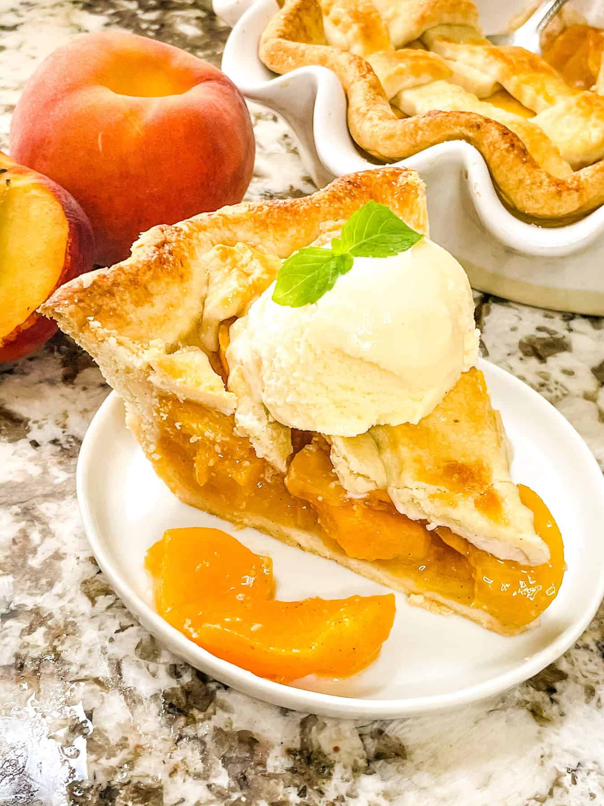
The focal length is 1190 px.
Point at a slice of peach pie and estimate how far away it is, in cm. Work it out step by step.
Position in the image: (325, 393)
Edge pixels: (143, 236), (554, 595)
Apparent size = √((554 − 143)² + (595 − 236)²) = 546 px
Physical size ≈ 12.4 cm
Depth = focal length × physical size ÷ apparent size = 1190 × 12.4 ÷ 546 = 27.0 cm
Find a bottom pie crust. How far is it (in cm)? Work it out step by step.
Position in the image: (299, 536)
Edge pixels: (128, 423), (518, 632)
Apparent size = √((518 − 128)² + (632 − 423)²) = 442 px
Physical size ≈ 10.7 cm
Depth = focal length × physical size ÷ apparent size = 1190 × 10.7 ÷ 442 = 28.8 cm
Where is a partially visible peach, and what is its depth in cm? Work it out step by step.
Position in the image: (133, 133)
Edge pixels: (23, 96), (249, 172)
Apparent size = √((249 − 23)² + (172 − 96)²) = 238 px
Physical size ≈ 6.6 cm
Depth = focal length × physical size ÷ apparent size = 1190 × 6.6 ÷ 238 = 33.0 cm
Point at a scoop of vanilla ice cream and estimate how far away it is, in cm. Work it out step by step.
Position in the image: (360, 344)
Edge pixels: (246, 385), (471, 306)
Apparent size = √((471 − 246)² + (385 − 306)²) = 238 px
Physical size ≈ 5.3 cm
Depth = focal length × physical size ÷ apparent size = 1190 × 5.3 ÷ 238 = 26.5 cm
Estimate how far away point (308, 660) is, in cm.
25.0
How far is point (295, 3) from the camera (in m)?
0.374
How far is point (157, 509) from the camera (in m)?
0.290
